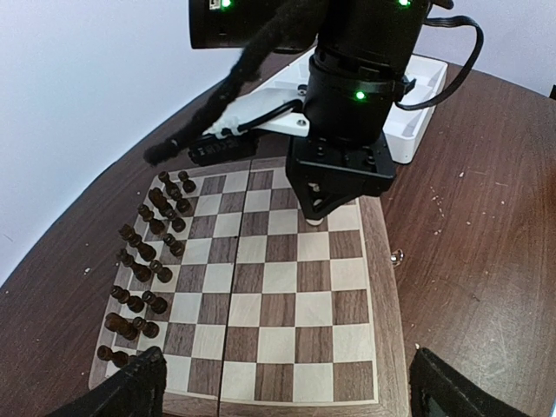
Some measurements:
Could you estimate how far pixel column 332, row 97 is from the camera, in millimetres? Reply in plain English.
The range from the camera to pixel column 332, row 97 is 156 millimetres.
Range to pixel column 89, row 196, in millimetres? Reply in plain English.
Relative to the camera, pixel column 89, row 196 sits at a depth of 428 millimetres.
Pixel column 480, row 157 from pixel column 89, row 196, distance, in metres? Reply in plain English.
In the real scene, pixel column 480, row 157 and pixel column 89, row 196 are separated by 0.617 metres, point to point.
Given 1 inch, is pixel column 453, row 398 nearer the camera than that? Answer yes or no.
No
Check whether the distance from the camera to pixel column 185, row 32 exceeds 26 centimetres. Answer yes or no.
Yes
